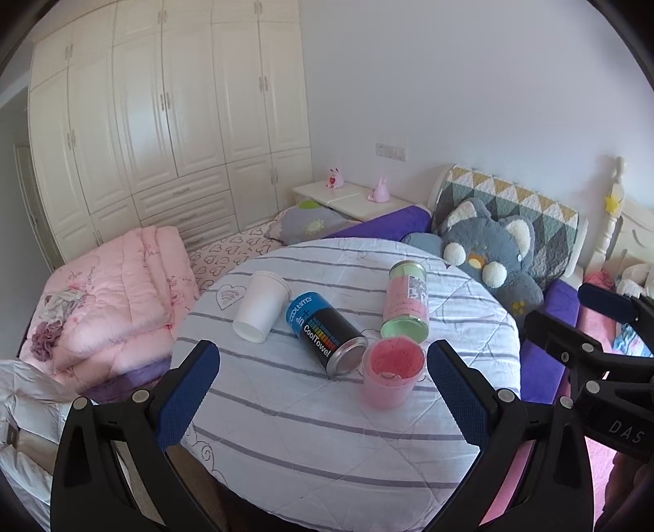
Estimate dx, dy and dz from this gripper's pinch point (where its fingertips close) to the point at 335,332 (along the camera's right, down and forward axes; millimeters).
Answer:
(17, 40, 166)

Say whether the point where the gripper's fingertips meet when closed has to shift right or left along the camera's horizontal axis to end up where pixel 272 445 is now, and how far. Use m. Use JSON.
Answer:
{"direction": "left", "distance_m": 0.055}

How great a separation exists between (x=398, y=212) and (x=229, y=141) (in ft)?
4.786

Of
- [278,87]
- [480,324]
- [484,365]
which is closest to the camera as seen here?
[484,365]

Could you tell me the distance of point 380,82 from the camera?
1.239 metres

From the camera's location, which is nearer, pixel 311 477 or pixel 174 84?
pixel 311 477

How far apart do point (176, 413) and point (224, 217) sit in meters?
2.125

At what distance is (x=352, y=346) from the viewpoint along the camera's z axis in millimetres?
286

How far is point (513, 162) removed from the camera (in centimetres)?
83.2

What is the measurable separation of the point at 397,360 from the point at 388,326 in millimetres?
53

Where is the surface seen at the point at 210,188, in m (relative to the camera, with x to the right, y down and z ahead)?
(-0.887, -0.645, 1.810)

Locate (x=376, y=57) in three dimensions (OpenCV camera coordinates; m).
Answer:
(0.347, -1.344, 1.147)

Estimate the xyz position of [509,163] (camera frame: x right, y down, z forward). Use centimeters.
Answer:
(87.7, -49.5, 85.2)

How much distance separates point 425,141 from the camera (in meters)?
1.203

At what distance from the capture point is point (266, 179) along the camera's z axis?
2.051 m

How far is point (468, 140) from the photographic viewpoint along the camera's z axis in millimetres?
990

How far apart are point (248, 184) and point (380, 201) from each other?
3.742 feet

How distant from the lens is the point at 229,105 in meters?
1.574

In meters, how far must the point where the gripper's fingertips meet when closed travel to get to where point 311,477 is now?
0.191

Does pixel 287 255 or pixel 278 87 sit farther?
pixel 278 87

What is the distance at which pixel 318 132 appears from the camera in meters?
1.945

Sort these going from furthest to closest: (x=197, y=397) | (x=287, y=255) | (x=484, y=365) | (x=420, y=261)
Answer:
(x=287, y=255)
(x=420, y=261)
(x=484, y=365)
(x=197, y=397)

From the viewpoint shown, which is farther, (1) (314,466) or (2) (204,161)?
(2) (204,161)

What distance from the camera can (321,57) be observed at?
149.2 cm

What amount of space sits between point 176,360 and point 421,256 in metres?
0.518

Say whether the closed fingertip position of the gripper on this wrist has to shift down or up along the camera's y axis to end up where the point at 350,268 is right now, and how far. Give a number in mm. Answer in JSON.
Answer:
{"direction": "up", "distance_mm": 36}

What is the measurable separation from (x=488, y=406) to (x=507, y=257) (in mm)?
904
